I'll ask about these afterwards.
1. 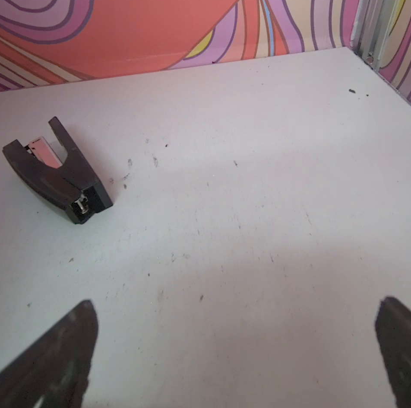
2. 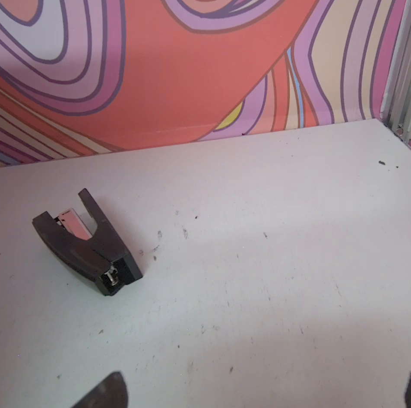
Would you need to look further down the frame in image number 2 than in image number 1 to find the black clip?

Yes.

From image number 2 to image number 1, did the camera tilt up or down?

Down.

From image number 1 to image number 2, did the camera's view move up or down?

Up.

